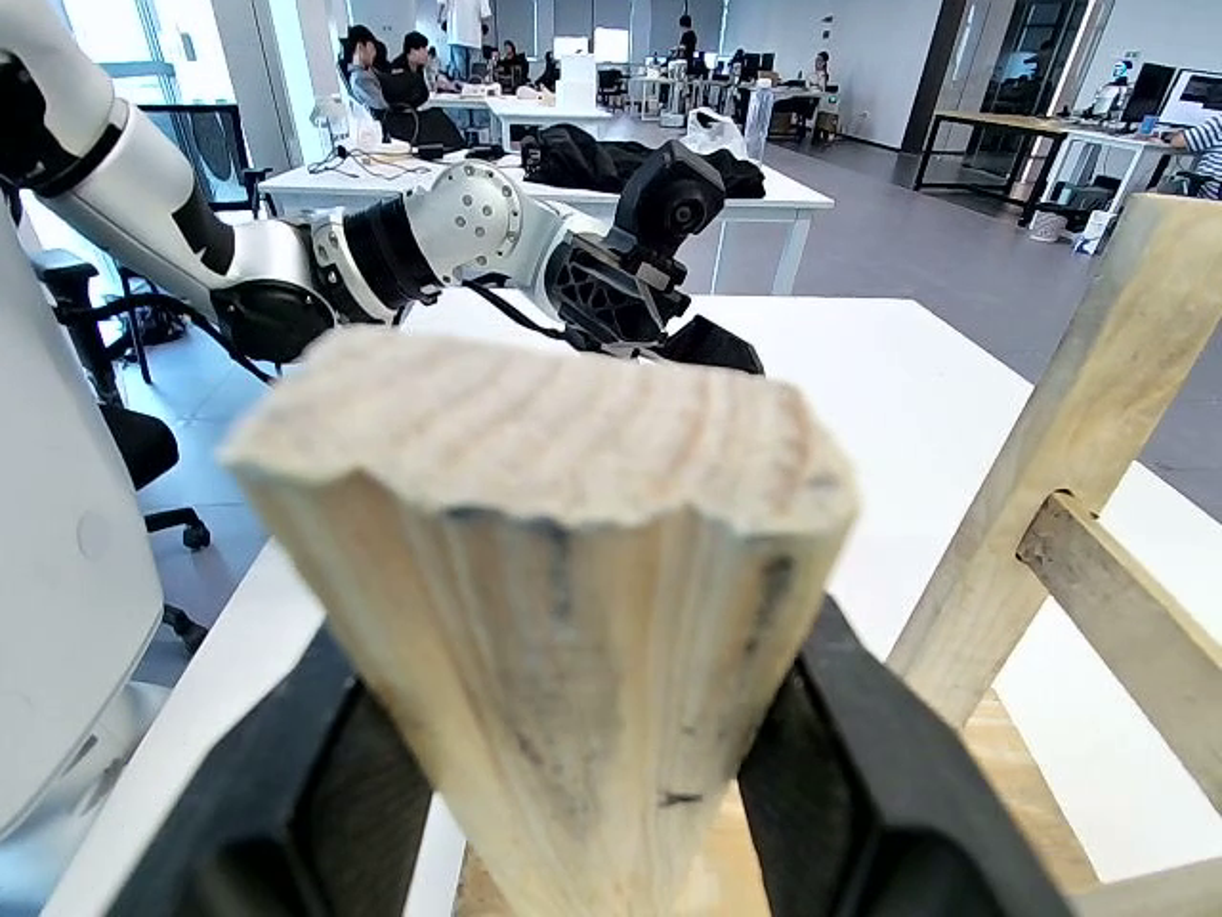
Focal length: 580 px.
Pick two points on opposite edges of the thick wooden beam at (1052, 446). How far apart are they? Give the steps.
Real size ≈ 3.2 cm
Edge pixels: (1015, 427), (1118, 482)
Size in the image = √((1118 − 1015)² + (482 − 427)²) = 117 px
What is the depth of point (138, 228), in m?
0.316
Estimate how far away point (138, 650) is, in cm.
27.2
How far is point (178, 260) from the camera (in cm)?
33.3
